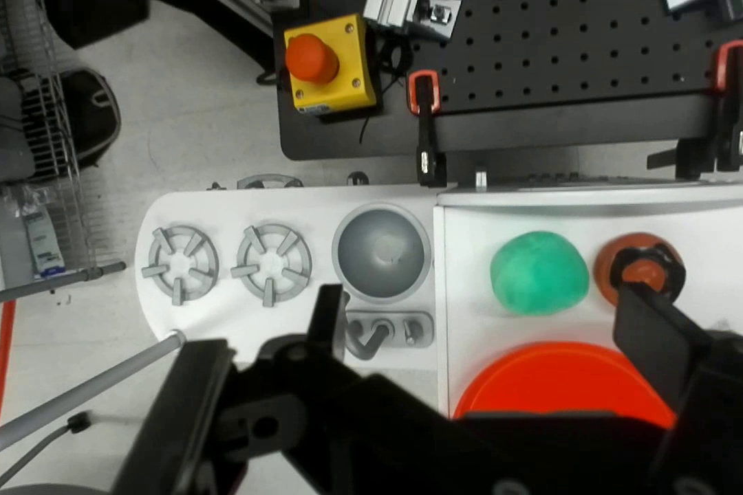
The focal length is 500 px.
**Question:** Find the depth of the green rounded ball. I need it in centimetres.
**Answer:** 34.2cm

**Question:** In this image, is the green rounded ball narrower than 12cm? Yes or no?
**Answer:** yes

